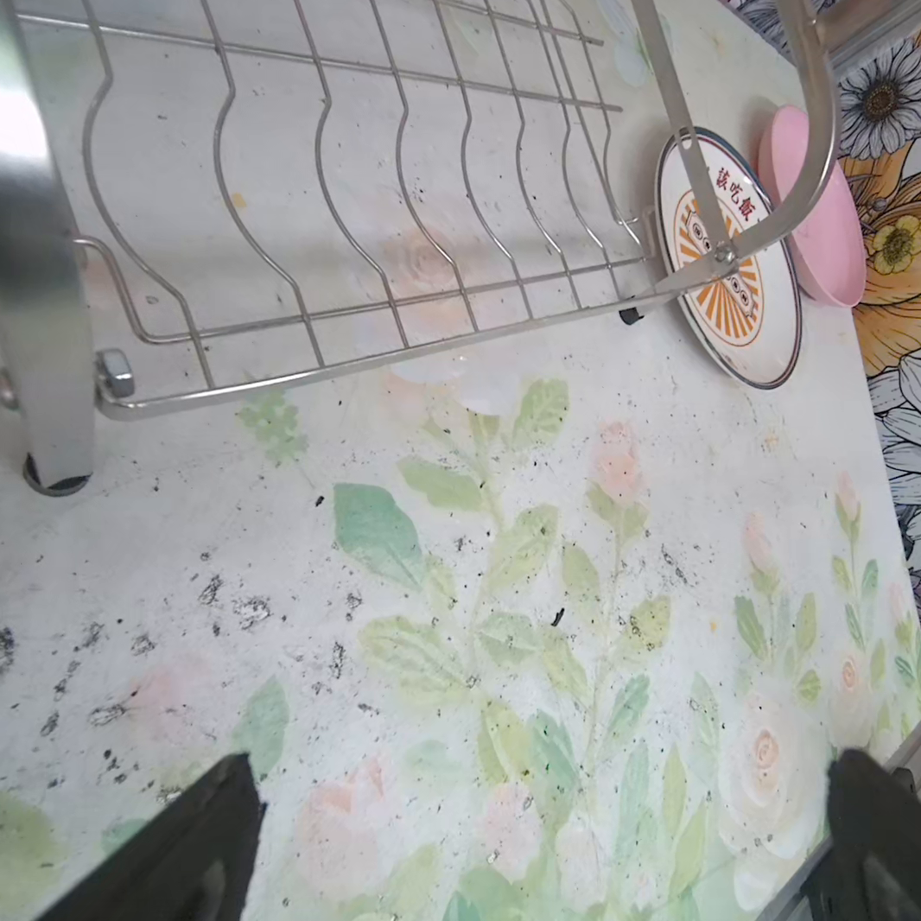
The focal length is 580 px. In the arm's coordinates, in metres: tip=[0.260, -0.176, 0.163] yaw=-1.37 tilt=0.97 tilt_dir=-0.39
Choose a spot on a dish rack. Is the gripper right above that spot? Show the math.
Dish rack: at (294, 255)
Spot straight below the gripper: (264, 714)
Error right in the picture ~ -0.012 m (measured parallel to the ground, though from here the point appears right of the landing spot)
Error up in the picture ~ 0.168 m
Picture right, in the arm's axes = (cos(yaw), sin(yaw)) = (cos(-1.37), sin(-1.37)) = (0.199, -0.980)
Picture up, in the arm's axes = (-sin(yaw), cos(yaw)) = (0.980, 0.199)
Move = error right * picture right + error up * picture up = -0.012 * (0.199, -0.980) + 0.168 * (0.980, 0.199) = (0.162, 0.045) m
Target = tip + move = (0.260, -0.176) + (0.162, 0.045) = (0.422, -0.131) m
Distance to move = sqrt(0.162**2 + 0.045**2) = 0.168 m
Lined up (within 0.02 m)? 0.168 >= 0.02, so no
